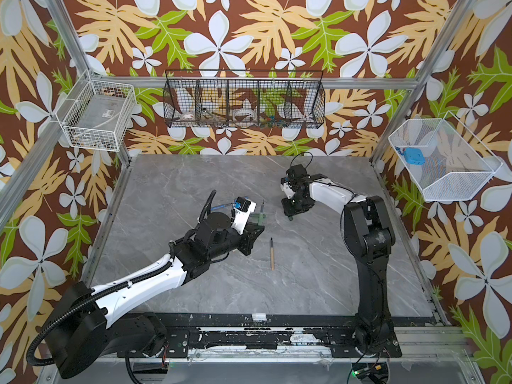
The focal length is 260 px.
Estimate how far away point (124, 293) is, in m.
0.463
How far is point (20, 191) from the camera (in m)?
0.618
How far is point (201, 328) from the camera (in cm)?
78.6
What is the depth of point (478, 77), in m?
0.724
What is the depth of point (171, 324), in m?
0.821
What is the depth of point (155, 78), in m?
0.942
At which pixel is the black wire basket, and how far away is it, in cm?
(199, 98), 98.6 cm
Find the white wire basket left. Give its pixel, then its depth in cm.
(97, 115), 87.4 cm
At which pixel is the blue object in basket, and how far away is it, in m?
(414, 156), 0.872 m
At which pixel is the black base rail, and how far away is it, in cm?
(192, 335), 77.4 cm
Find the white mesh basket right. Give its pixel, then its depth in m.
(448, 162), 0.824 m
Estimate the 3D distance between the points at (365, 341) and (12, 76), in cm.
109.7
